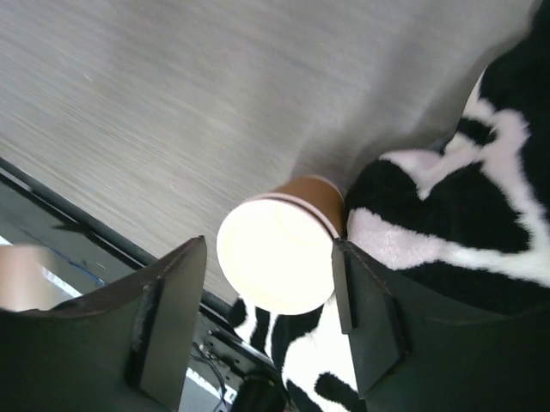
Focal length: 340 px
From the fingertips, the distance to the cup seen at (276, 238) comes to 9.3 centimeters.
